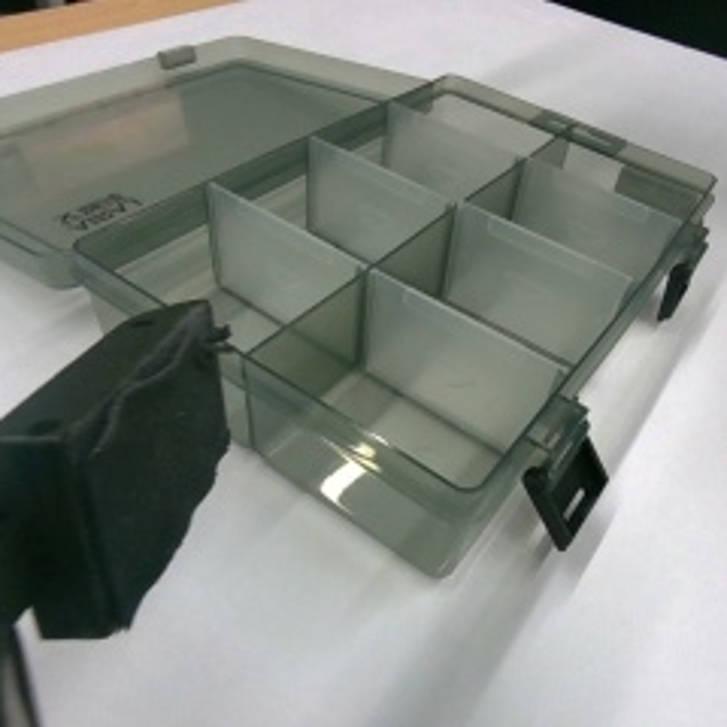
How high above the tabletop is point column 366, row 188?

34 mm

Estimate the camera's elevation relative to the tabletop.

155 mm

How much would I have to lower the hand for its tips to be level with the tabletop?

78 mm

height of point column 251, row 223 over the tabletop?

37 mm

